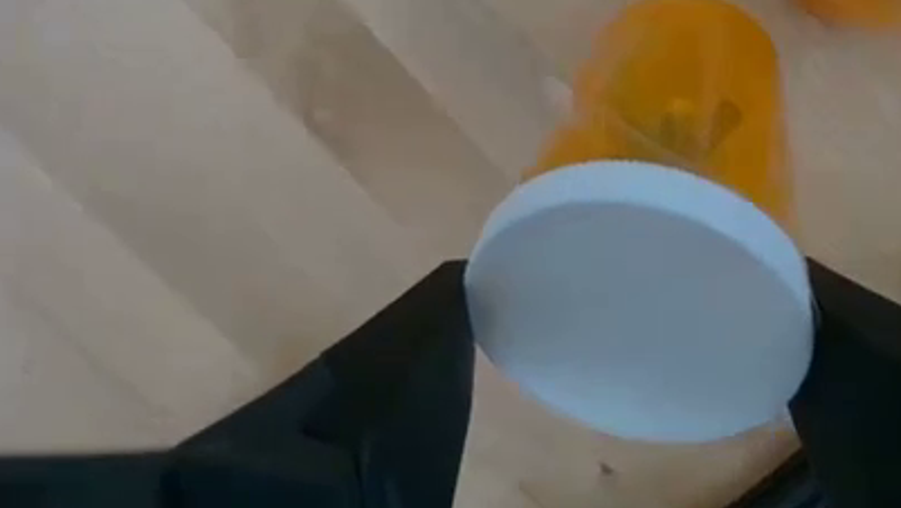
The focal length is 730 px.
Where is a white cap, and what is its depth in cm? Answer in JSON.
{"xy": [636, 279], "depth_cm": 8.5}
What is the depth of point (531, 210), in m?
0.084
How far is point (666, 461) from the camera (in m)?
0.354
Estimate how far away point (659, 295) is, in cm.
8.6
